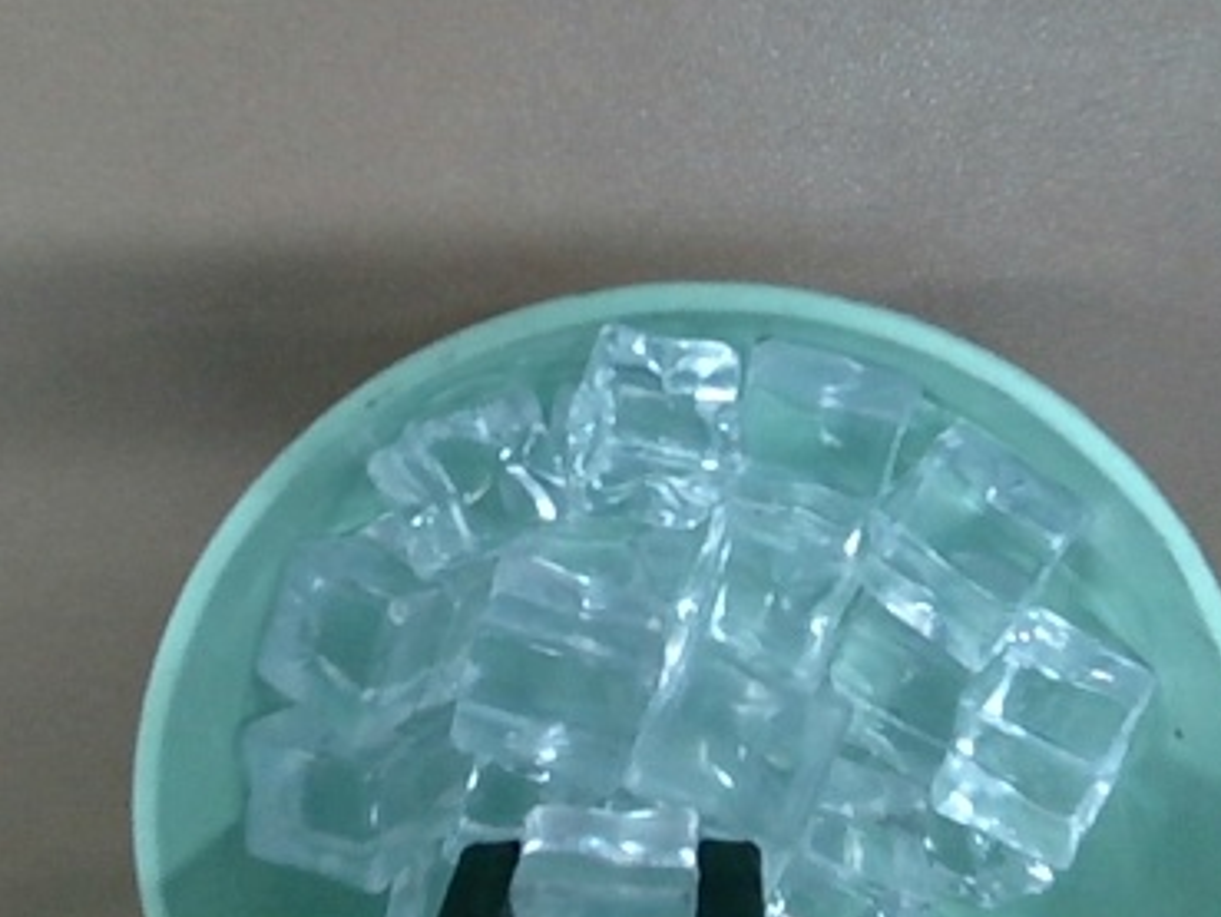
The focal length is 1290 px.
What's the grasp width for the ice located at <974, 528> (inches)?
0.8 in
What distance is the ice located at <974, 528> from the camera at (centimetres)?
16.0 cm
